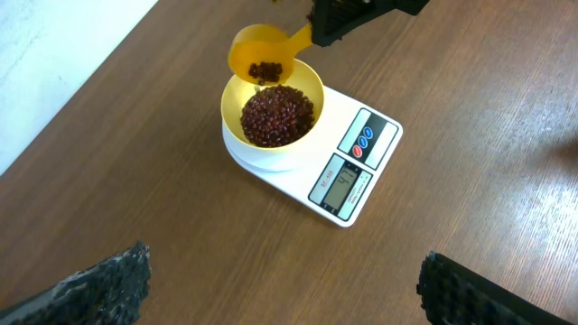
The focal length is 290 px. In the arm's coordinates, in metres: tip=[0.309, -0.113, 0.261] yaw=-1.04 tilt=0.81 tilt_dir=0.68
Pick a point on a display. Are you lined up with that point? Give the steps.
Display: pixel (341, 185)
Spot straight below the gripper: (323, 268)
Gap right in the image ≈ 0.027 m
Gap up in the image ≈ 0.095 m
Image right, in the arm's axes = (cos(yaw), sin(yaw)) = (cos(-1.04), sin(-1.04)) = (0.506, -0.862)
Image up, in the arm's axes = (-sin(yaw), cos(yaw)) = (0.862, 0.506)
Move = gap right × image right + gap up × image up = 0.027 × (0.506, -0.862) + 0.095 × (0.862, 0.506) = (0.096, 0.025) m
Goal = tip + move = (0.309, -0.113) + (0.096, 0.025) = (0.405, -0.088) m
Distance to move = √(0.096² + 0.025²) = 0.099 m
Lined up (within 0.02 m)? 0.099 ≥ 0.02, so no
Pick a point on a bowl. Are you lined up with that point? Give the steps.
Bowl: pixel (303, 80)
Spot straight below the gripper: (323, 268)
Gap right in the image ≈ -0.013 m
Gap up in the image ≈ 0.214 m
Image right, in the arm's axes = (cos(yaw), sin(yaw)) = (cos(-1.04), sin(-1.04)) = (0.506, -0.862)
Image up, in the arm's axes = (-sin(yaw), cos(yaw)) = (0.862, 0.506)
Move = gap right × image right + gap up × image up = -0.013 × (0.506, -0.862) + 0.214 × (0.862, 0.506) = (0.178, 0.119) m
Goal = tip + move = (0.309, -0.113) + (0.178, 0.119) = (0.487, 0.006) m
Distance to move = √(0.178² + 0.119²) = 0.214 m
Lined up (within 0.02 m)? 0.214 ≥ 0.02, so no
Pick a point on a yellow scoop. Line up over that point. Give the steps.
Yellow scoop: pixel (262, 44)
Spot straight below the gripper: (323, 268)
Gap right in the image ≈ -0.043 m
Gap up in the image ≈ 0.193 m
Image right, in the arm's axes = (cos(yaw), sin(yaw)) = (cos(-1.04), sin(-1.04)) = (0.506, -0.862)
Image up, in the arm's axes = (-sin(yaw), cos(yaw)) = (0.862, 0.506)
Move = gap right × image right + gap up × image up = -0.043 × (0.506, -0.862) + 0.193 × (0.862, 0.506) = (0.145, 0.135) m
Goal = tip + move = (0.309, -0.113) + (0.145, 0.135) = (0.454, 0.022) m
Distance to move = √(0.145² + 0.135²) = 0.198 m
Lined up before the move (within 0.02 m)? 0.198 ≥ 0.02, so no
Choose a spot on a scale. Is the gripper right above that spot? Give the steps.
Scale: pixel (326, 174)
Spot straight below the gripper: (323, 268)
Gap right in the image ≈ 0.009 m
Gap up in the image ≈ 0.107 m
Image right, in the arm's axes = (cos(yaw), sin(yaw)) = (cos(-1.04), sin(-1.04)) = (0.506, -0.862)
Image up, in the arm's axes = (-sin(yaw), cos(yaw)) = (0.862, 0.506)
Move = gap right × image right + gap up × image up = 0.009 × (0.506, -0.862) + 0.107 × (0.862, 0.506) = (0.097, 0.046) m
Goal = tip + move = (0.309, -0.113) + (0.097, 0.046) = (0.406, -0.067) m
Distance to move = √(0.097² + 0.046²) = 0.107 m
Lined up (within 0.02 m)? 0.107 ≥ 0.02, so no
